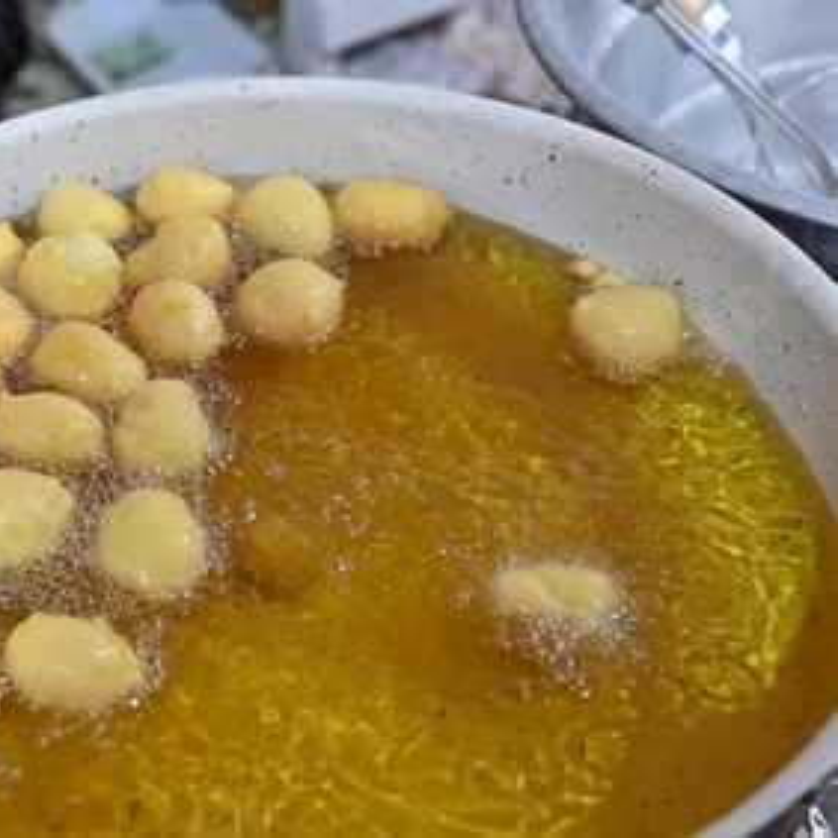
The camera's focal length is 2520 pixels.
[INFO] the fried dough ball located at (72, 664) long side: 4 cm
